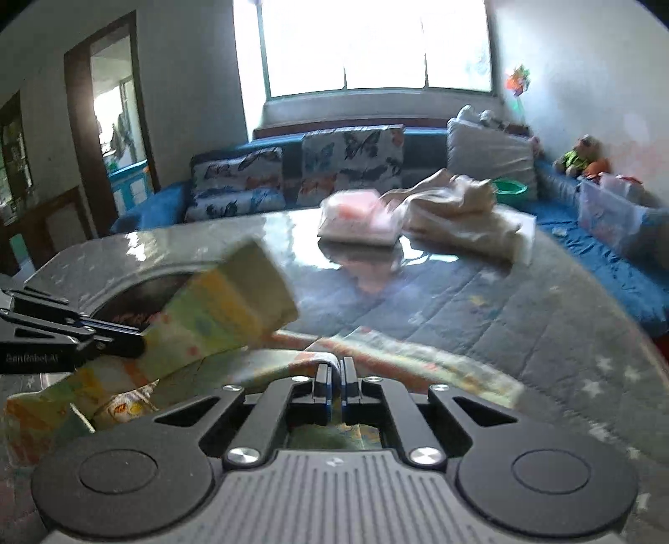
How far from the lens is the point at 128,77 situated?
9.073ft

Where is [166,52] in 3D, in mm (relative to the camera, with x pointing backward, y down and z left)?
(-1460, -1661, 1179)

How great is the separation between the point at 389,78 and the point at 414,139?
3.412ft

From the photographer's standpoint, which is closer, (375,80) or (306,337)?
(306,337)

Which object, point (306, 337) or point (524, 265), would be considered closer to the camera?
point (306, 337)

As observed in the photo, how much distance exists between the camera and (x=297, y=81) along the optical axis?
224.8cm

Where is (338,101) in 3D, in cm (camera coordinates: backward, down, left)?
(-220.2, -153.6, -3.9)

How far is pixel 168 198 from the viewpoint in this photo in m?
1.589

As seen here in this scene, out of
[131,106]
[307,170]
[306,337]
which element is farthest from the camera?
[131,106]

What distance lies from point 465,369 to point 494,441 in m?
0.162

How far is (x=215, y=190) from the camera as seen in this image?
1.745m

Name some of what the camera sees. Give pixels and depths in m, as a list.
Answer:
- grey quilted desk [523,301]: 0.301 m
- green bowl [508,188]: 1.477 m

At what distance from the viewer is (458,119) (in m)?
1.650

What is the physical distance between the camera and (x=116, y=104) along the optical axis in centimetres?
281.5

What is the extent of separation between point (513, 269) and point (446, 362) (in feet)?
0.747

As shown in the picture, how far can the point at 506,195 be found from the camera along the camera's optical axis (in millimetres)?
1354

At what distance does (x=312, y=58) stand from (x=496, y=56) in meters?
1.664

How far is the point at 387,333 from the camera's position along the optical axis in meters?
0.286
